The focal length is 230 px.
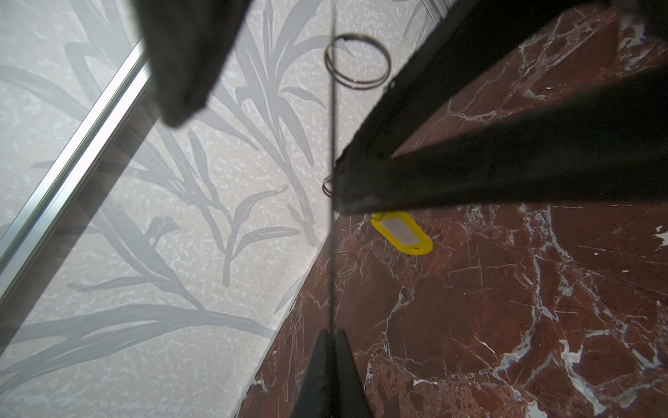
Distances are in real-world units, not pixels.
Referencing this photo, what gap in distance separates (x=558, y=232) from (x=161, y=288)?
547 mm

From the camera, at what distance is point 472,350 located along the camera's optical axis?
22.6 centimetres

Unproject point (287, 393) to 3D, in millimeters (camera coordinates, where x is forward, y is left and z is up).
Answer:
(378, 74, -280)

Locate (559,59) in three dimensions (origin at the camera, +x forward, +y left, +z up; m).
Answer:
(0.294, -0.285, 0.175)

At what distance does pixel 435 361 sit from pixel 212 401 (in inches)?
18.43

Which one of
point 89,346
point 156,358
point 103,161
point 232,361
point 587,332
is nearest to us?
point 587,332

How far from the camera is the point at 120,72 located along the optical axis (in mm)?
306

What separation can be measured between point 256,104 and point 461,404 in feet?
1.585

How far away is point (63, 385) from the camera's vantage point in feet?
1.167

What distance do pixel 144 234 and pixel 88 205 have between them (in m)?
0.077

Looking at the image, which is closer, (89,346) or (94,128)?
(94,128)

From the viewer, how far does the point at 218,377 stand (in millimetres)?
469

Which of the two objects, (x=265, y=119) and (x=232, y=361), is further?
(x=232, y=361)

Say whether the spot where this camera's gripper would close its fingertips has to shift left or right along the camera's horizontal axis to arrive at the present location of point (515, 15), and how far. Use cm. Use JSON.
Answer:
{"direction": "right", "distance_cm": 3.8}

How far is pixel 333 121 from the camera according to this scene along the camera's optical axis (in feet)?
1.671

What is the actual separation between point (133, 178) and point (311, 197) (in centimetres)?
30.2

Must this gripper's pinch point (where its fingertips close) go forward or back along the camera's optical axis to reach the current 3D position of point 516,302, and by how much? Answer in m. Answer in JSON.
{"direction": "forward", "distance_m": 0.124}

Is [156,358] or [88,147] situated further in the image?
[156,358]

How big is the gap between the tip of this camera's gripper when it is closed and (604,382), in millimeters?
212

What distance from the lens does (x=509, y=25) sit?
49 millimetres

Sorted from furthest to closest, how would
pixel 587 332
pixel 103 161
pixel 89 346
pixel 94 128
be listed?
pixel 89 346, pixel 103 161, pixel 94 128, pixel 587 332

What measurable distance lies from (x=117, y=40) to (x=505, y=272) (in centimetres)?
56.1

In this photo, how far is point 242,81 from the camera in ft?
1.360

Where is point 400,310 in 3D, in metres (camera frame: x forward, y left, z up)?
(0.298, -0.087, -0.121)

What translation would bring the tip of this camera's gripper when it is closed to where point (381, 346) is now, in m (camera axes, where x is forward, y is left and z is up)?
(0.202, -0.062, -0.112)

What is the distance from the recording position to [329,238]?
486 mm

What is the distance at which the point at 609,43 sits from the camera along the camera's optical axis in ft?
0.853
